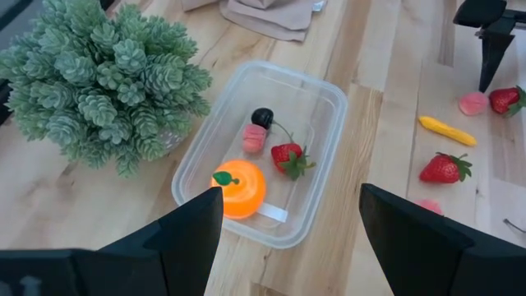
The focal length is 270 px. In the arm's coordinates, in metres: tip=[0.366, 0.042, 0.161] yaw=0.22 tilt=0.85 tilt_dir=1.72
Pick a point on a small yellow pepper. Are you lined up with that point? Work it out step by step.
Small yellow pepper: pixel (436, 126)
Going straight down, the gripper lands at: (267, 245)
Error right in the picture: about 0.206 m
Error up in the picture: about 0.141 m
Picture right, in the arm's axes = (cos(yaw), sin(yaw)) = (cos(0.22), sin(0.22)) = (0.976, 0.218)
Picture up, in the arm's axes = (-sin(yaw), cos(yaw)) = (-0.218, 0.976)
Move = error right * picture right + error up * picture up = 0.206 * (0.976, 0.218) + 0.141 * (-0.218, 0.976) = (0.170, 0.183) m
Target = tip + move = (0.366, 0.042) + (0.170, 0.183) = (0.536, 0.225) m
Distance to move = sqrt(0.170^2 + 0.183^2) = 0.250 m
Lined up (within 0.02 m)? 0.250 >= 0.02, so no
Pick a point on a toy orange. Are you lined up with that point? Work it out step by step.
Toy orange: pixel (238, 176)
Going straight down, the gripper lands at: (267, 245)
Error right in the picture: about -0.025 m
Error up in the picture: about 0.057 m
Picture right, in the arm's axes = (cos(yaw), sin(yaw)) = (cos(0.22), sin(0.22)) = (0.976, 0.218)
Picture up, in the arm's axes = (-sin(yaw), cos(yaw)) = (-0.218, 0.976)
Move = error right * picture right + error up * picture up = -0.025 * (0.976, 0.218) + 0.057 * (-0.218, 0.976) = (-0.037, 0.050) m
Target = tip + move = (0.366, 0.042) + (-0.037, 0.050) = (0.329, 0.092) m
Distance to move = sqrt((-0.037)^2 + 0.050^2) = 0.062 m
Lined up (within 0.02 m)? 0.062 >= 0.02, so no
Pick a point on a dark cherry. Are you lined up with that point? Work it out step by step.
Dark cherry: pixel (261, 118)
Going straight down, the gripper lands at: (267, 245)
Error right in the picture: about -0.004 m
Error up in the picture: about 0.133 m
Picture right, in the arm's axes = (cos(yaw), sin(yaw)) = (cos(0.22), sin(0.22)) = (0.976, 0.218)
Picture up, in the arm's axes = (-sin(yaw), cos(yaw)) = (-0.218, 0.976)
Move = error right * picture right + error up * picture up = -0.004 * (0.976, 0.218) + 0.133 * (-0.218, 0.976) = (-0.033, 0.129) m
Target = tip + move = (0.366, 0.042) + (-0.033, 0.129) = (0.333, 0.171) m
Distance to move = sqrt((-0.033)^2 + 0.129^2) = 0.133 m
Lined up (within 0.02 m)? 0.133 >= 0.02, so no
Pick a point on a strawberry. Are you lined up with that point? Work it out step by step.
Strawberry: pixel (446, 169)
Going straight down, the gripper lands at: (267, 245)
Error right in the picture: about 0.187 m
Error up in the picture: about 0.077 m
Picture right, in the arm's axes = (cos(yaw), sin(yaw)) = (cos(0.22), sin(0.22)) = (0.976, 0.218)
Picture up, in the arm's axes = (-sin(yaw), cos(yaw)) = (-0.218, 0.976)
Move = error right * picture right + error up * picture up = 0.187 * (0.976, 0.218) + 0.077 * (-0.218, 0.976) = (0.166, 0.116) m
Target = tip + move = (0.366, 0.042) + (0.166, 0.116) = (0.532, 0.158) m
Distance to move = sqrt(0.166^2 + 0.116^2) = 0.203 m
Lined up (within 0.02 m)? 0.203 >= 0.02, so no
